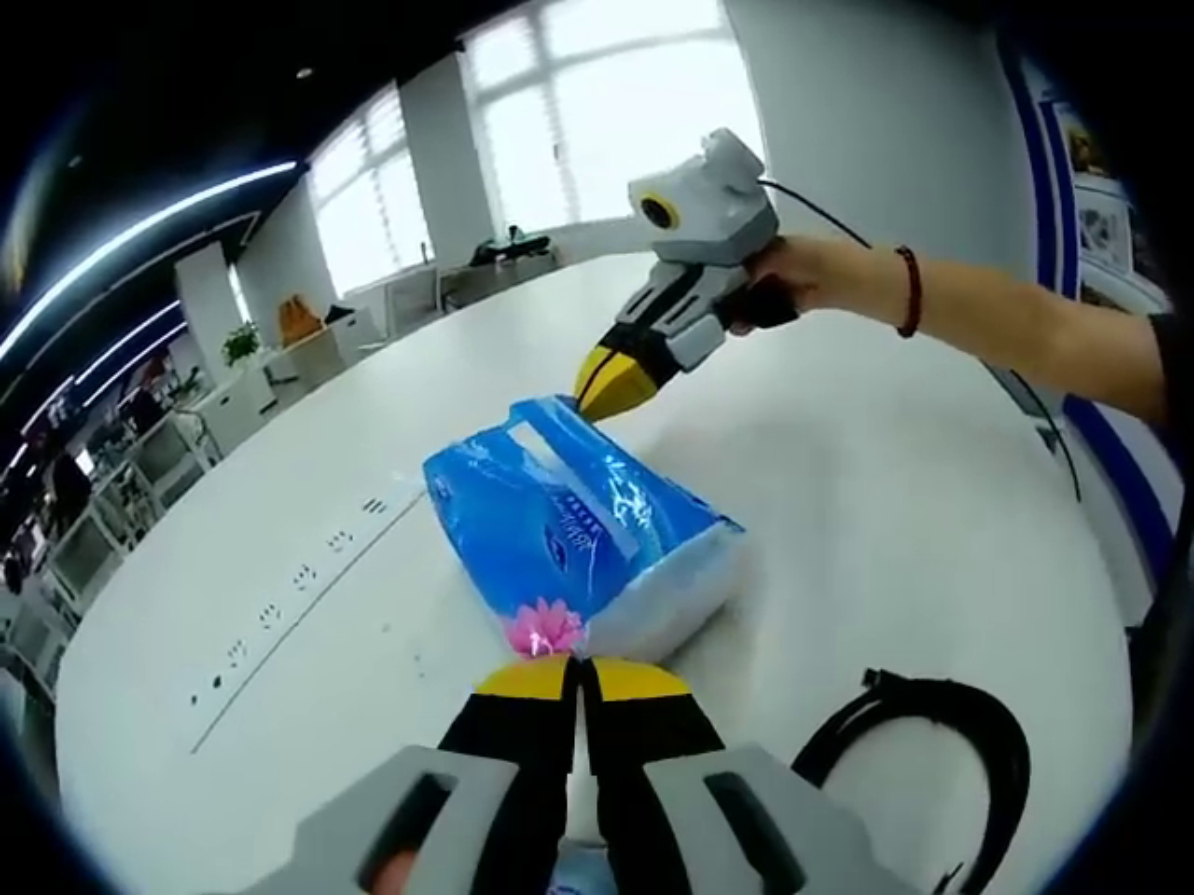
width of the wipes pack = 82 millimeters.
the socket strip z distance from camera = 239 millimeters.
